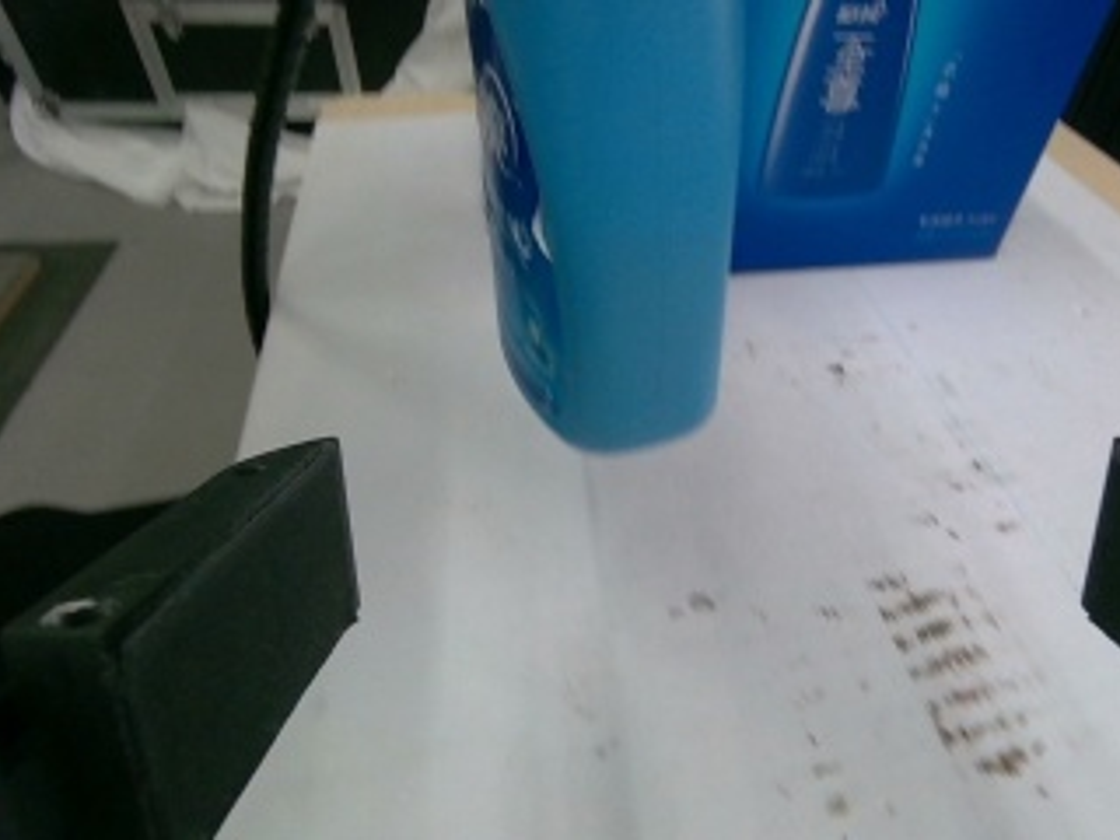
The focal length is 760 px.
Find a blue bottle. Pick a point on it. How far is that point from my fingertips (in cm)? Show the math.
Where the fingertips would meet: at (710, 463), depth ≈ 11.2 cm
Blue bottle: at (607, 78), depth ≈ 11.4 cm
Ahead = object depth − fingertip depth = 11.4 − 11.2 = 0.2 cm
Right of the fingertips ≈ -1.5 cm
Down from the fingertips ≈ -5.8 cm
Straight-line distance = √(ahead² + right² + down²) = √(0.2² + (-1.5)² + (-5.8)²) = 6.0 cm
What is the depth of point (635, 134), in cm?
12.0
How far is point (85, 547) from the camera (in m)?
0.384
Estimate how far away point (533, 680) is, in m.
0.237
